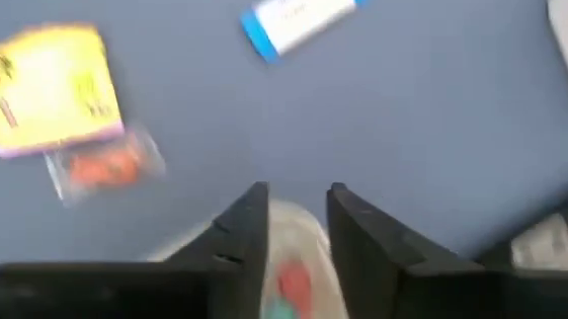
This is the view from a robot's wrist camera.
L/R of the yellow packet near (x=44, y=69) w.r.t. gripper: Left
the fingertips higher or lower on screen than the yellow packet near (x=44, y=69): Lower
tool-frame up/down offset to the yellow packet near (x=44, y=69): Up: 2.4 centimetres
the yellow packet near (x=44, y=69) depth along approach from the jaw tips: 11.9 centimetres
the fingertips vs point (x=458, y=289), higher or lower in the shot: Higher
